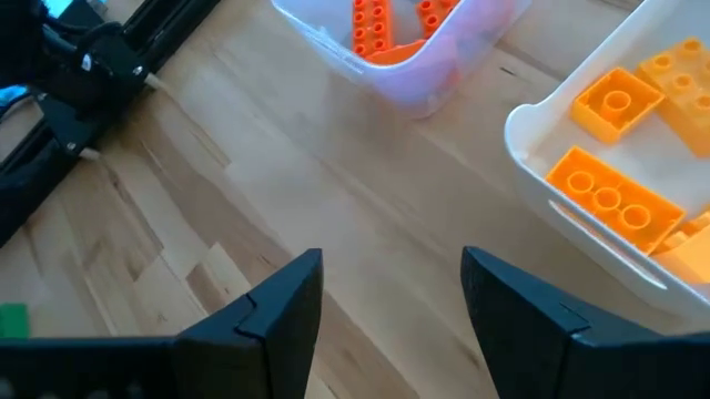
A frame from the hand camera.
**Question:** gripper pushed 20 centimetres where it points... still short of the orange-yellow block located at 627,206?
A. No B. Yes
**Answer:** A

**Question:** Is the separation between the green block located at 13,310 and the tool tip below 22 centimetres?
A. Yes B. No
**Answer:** B

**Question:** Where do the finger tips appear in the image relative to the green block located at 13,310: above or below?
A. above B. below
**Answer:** A

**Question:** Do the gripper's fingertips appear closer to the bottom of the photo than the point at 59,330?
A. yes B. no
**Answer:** B

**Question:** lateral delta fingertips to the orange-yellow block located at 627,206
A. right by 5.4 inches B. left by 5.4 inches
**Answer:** A

